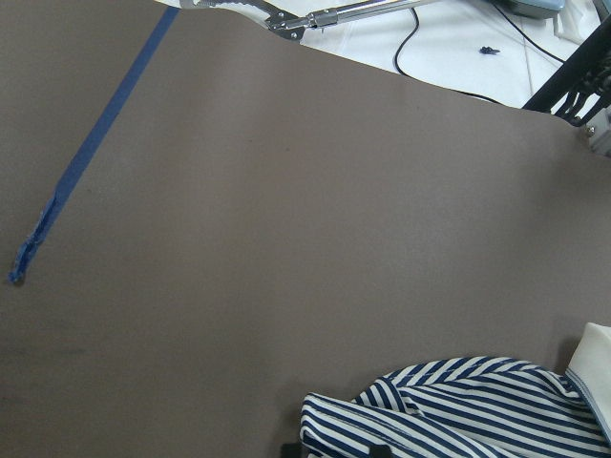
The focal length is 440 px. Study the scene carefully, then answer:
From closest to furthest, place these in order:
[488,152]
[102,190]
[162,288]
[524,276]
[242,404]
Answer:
[242,404] < [162,288] < [102,190] < [524,276] < [488,152]

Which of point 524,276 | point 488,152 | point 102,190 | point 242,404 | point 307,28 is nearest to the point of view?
point 242,404

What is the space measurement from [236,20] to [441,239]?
9.66 inches

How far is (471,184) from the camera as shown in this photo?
332mm

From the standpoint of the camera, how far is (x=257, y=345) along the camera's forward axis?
23.9 cm

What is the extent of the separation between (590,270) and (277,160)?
0.235 metres

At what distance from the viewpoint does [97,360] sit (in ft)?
0.722

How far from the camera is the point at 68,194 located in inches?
10.30

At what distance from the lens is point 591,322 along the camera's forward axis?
293mm

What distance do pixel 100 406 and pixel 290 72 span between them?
26.7 cm

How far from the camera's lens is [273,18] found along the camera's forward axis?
1.680 feet

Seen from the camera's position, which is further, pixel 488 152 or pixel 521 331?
pixel 488 152

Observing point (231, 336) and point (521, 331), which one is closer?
point (231, 336)

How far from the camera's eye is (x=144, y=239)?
0.257 metres

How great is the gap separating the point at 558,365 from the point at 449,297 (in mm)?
78

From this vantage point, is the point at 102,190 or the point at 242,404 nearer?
the point at 242,404

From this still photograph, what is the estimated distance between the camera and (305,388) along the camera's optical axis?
9.14 inches

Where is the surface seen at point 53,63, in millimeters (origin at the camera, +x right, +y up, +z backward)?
(-176, 118, -309)

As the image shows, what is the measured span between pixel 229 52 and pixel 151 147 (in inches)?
4.42

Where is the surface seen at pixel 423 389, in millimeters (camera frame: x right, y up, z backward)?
(63, -85, -239)

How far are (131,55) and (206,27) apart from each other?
68 millimetres

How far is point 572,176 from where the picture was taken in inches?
14.14

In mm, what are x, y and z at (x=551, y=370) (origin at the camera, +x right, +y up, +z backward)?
(150, -85, -270)
